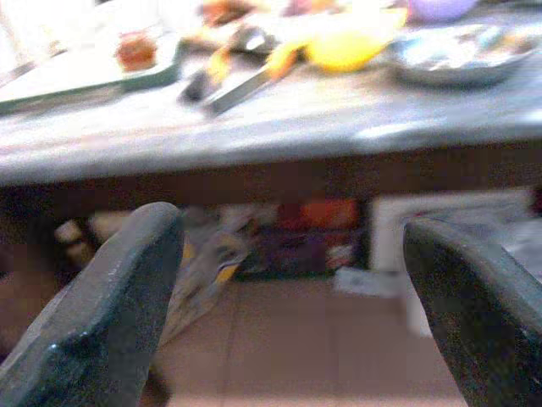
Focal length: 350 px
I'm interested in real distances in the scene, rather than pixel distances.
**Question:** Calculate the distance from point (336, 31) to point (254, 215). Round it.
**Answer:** 25 inches.

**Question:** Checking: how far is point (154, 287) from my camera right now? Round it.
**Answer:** 3 inches.

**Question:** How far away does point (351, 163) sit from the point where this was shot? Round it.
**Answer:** 12 inches.

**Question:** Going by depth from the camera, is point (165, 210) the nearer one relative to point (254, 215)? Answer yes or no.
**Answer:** Yes.

